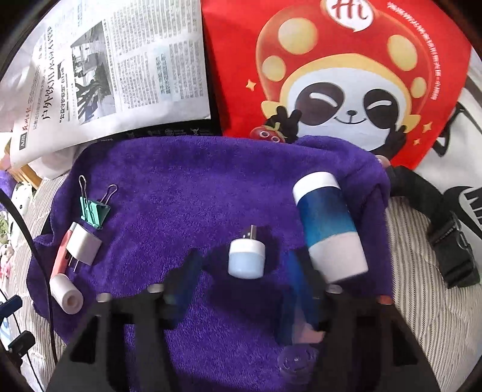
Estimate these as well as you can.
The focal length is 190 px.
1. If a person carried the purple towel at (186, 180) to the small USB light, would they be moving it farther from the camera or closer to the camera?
Closer
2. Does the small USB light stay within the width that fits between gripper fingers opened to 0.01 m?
No
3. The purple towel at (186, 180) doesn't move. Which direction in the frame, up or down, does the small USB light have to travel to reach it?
Up
